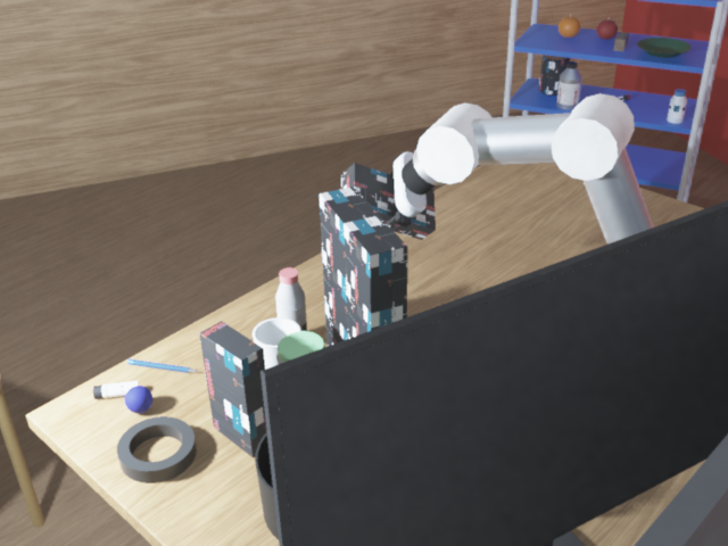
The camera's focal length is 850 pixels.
Measured from the camera, the surface at (x=250, y=441) is 1.21 m away.
The nearer to the camera, of the box at (x=360, y=266) and the pen at (x=162, y=366), is the box.
Looking through the camera, the ball at (x=139, y=399) is about 1.28 m away.
From the lens, the surface at (x=680, y=476) is about 1.19 m away.
The camera is separated from the surface at (x=280, y=331) by 1.34 m.
The range from the camera to the surface at (x=69, y=337) is 2.69 m.
The range from the camera to the surface at (x=262, y=425) is 1.21 m.
From the look of it, the surface at (x=145, y=462) is 1.19 m from the camera.
